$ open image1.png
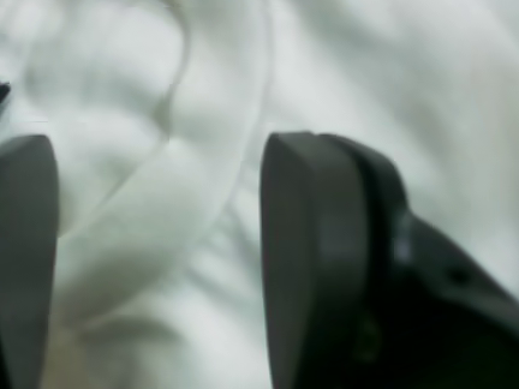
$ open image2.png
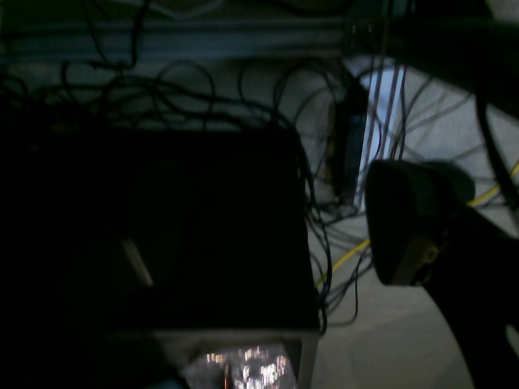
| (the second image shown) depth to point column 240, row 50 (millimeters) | 526 |
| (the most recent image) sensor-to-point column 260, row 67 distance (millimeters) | 592 |
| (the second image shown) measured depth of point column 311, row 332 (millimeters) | 245 |
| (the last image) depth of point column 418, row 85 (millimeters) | 600 |
